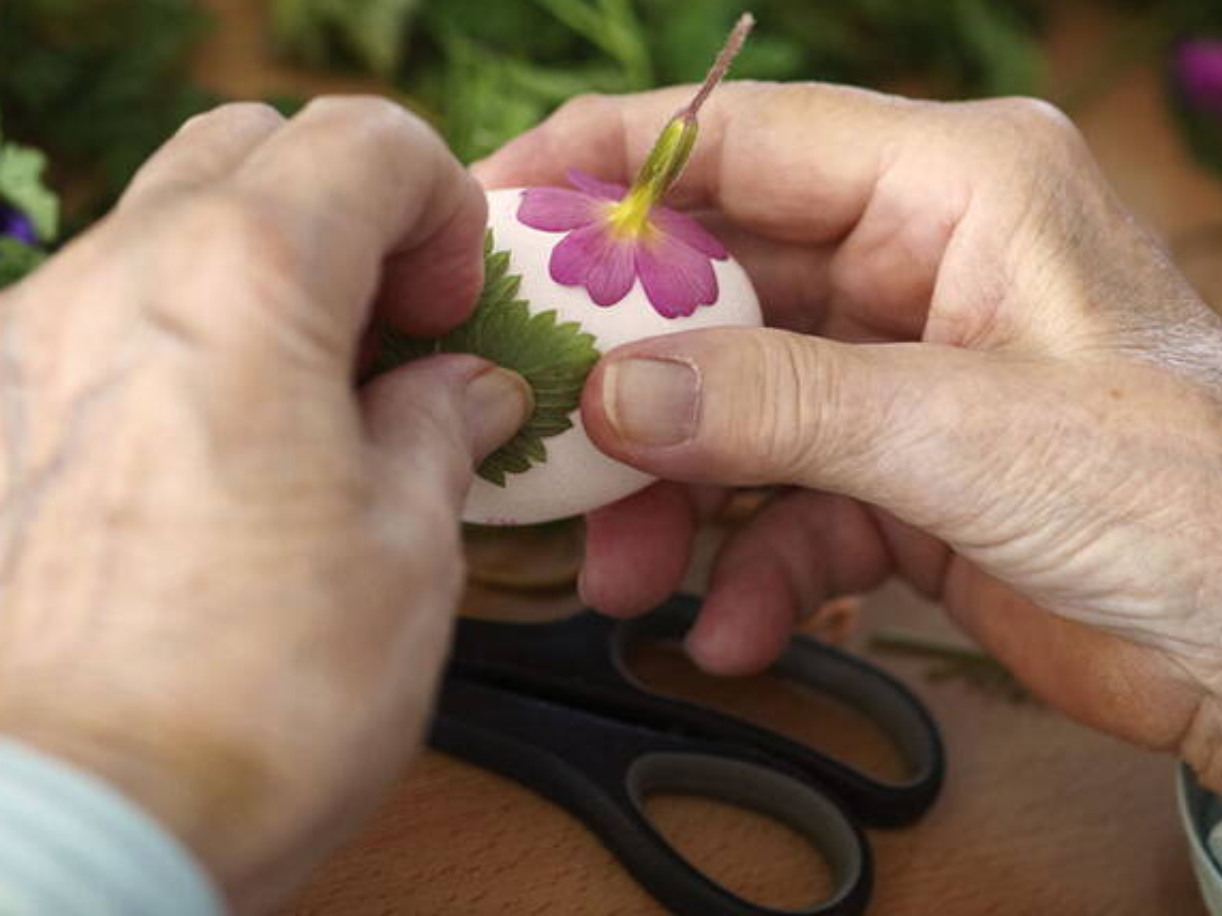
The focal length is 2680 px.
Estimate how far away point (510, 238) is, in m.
0.362
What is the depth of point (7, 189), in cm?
40.0
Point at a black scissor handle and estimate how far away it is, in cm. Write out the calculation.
Position in the image: (621, 694)
Opposite edges: (459, 626), (942, 758)
Size in the image = sqrt((942 - 459)^2 + (758 - 626)^2) = 501 px
Real size: about 7.3 cm
Depth = focal length * real size / size in the image = 2680 * 7.3 / 501 = 39.0 cm
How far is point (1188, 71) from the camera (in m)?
0.548
